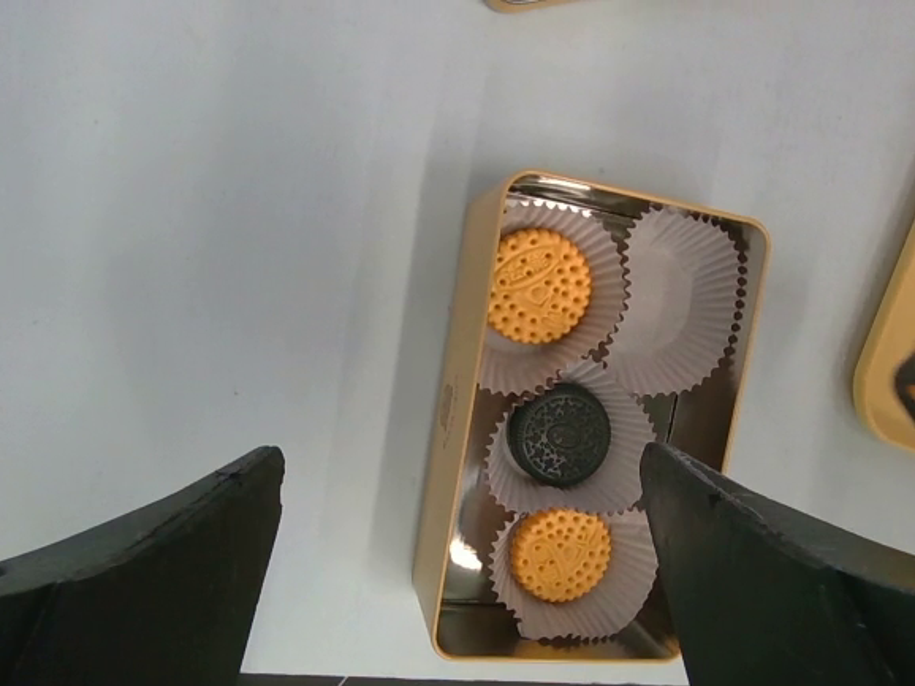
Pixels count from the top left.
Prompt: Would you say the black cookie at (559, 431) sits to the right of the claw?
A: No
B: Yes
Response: B

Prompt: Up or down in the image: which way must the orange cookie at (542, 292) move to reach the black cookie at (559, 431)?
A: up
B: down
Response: B

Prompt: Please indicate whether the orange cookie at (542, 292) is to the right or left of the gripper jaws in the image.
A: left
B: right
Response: B

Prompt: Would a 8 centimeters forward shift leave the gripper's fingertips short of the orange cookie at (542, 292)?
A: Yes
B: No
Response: A

